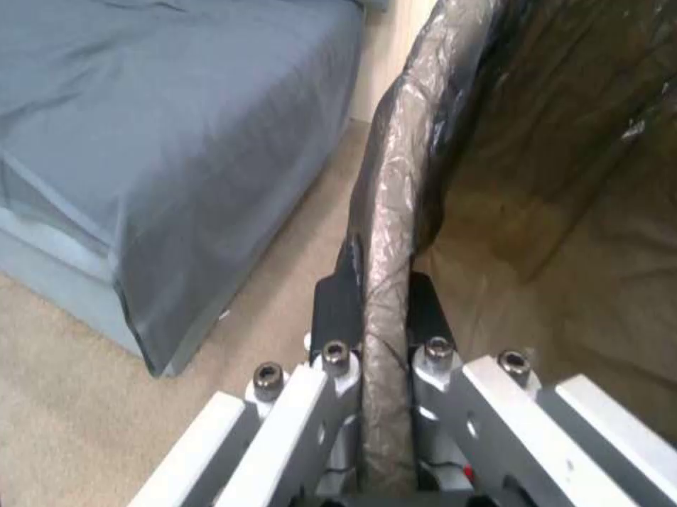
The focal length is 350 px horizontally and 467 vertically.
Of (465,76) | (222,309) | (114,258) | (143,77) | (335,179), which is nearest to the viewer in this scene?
(465,76)

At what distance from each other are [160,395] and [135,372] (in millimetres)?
64

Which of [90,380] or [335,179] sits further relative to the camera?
[335,179]

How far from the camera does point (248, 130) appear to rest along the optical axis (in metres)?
0.530

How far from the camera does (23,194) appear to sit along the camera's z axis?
413mm

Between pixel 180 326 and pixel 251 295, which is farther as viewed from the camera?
pixel 251 295

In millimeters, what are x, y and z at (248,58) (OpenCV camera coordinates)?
(-156, -254, 609)

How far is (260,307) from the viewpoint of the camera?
687mm

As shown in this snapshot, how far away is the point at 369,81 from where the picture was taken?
1064mm

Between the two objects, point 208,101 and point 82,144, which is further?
point 208,101

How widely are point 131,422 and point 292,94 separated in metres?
0.482

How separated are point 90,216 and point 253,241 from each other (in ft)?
0.846

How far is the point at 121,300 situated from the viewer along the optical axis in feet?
1.265

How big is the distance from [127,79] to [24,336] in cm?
40.2

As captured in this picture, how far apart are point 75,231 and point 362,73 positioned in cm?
84.9

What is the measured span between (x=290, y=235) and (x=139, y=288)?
430 mm

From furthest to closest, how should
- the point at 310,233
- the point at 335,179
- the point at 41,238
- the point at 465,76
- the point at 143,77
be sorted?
the point at 335,179 → the point at 310,233 → the point at 143,77 → the point at 41,238 → the point at 465,76

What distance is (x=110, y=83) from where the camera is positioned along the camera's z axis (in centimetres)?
52.0

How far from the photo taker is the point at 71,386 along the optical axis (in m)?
0.571

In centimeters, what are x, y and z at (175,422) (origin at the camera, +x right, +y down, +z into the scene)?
(-25.7, 20.0, 54.9)

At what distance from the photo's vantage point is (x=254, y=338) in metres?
0.647

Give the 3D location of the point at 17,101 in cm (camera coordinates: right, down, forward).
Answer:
(-43.1, -15.4, 46.7)

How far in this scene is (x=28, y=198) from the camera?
411mm
